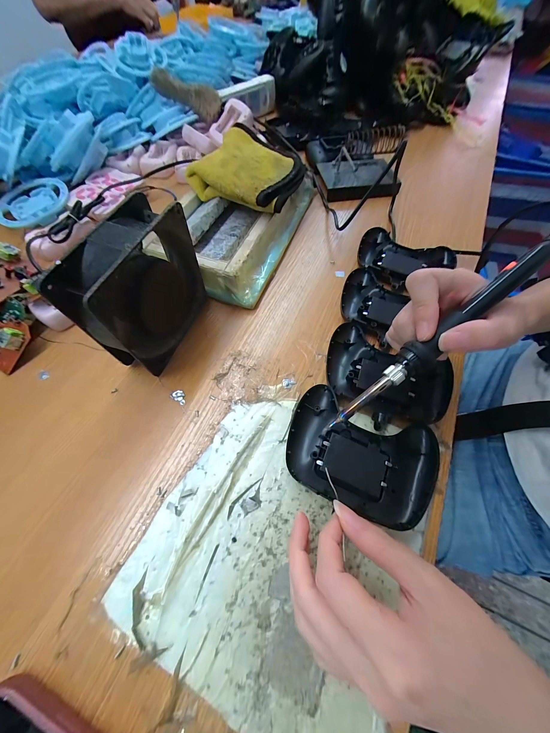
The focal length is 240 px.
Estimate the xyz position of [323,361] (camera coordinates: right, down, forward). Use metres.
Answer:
(0.053, -0.006, 0.264)

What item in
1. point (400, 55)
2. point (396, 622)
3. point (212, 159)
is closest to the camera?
point (396, 622)

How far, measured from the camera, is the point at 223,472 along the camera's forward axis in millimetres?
211

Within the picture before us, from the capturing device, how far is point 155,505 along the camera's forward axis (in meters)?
0.200

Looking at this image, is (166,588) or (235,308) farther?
(235,308)

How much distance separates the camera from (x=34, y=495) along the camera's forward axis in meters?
0.208

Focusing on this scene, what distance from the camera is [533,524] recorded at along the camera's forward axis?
0.264 meters

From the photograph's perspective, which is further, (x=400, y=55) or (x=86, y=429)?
(x=400, y=55)

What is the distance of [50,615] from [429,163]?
938mm

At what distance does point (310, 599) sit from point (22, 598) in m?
0.216

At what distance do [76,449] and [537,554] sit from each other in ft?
1.676

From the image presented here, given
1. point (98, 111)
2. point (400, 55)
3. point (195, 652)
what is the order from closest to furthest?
point (195, 652)
point (98, 111)
point (400, 55)

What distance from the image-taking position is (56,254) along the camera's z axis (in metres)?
0.331

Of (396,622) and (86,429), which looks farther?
(86,429)

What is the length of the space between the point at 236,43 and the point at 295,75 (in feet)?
0.765

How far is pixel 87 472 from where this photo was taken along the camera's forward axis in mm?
215

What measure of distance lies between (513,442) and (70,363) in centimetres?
50.0

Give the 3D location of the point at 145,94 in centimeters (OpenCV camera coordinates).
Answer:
(-26.2, -55.2, 48.2)

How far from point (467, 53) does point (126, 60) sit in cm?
72.7

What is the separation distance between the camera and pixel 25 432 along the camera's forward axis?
0.757 ft

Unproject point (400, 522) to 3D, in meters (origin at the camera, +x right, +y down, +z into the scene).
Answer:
(0.099, 0.123, 0.187)

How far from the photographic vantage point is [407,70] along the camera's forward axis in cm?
52.7

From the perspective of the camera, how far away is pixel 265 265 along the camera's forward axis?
0.316 metres
